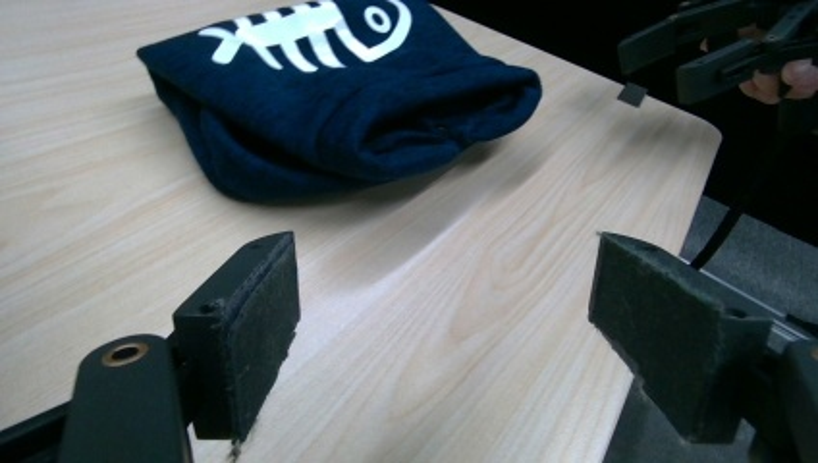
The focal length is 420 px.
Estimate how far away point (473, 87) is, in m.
0.242
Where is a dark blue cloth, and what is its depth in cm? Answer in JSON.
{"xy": [330, 97], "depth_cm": 20.4}
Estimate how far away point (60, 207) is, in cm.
19.4
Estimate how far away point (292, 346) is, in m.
0.166
